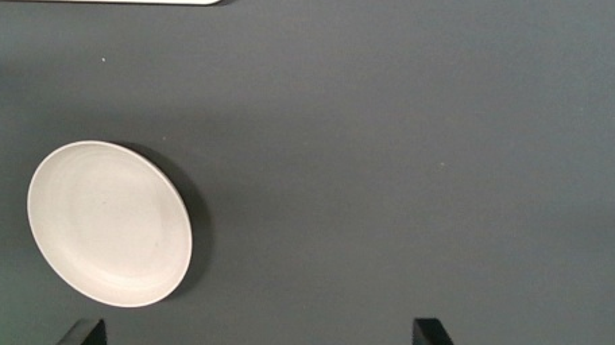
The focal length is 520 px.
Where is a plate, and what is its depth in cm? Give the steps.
Position in the image: (108, 217)
Endpoints: (45, 159), (174, 287)
Apparent span = sqrt((174 - 45)^2 + (287 - 159)^2) = 182 px
Actual span: about 19.6 cm
Distance from the camera = focal length * actual span / apparent span = 520 * 19.6 / 182 = 56.0 cm
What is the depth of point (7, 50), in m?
0.55
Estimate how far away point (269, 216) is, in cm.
54.5
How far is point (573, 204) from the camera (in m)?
0.47
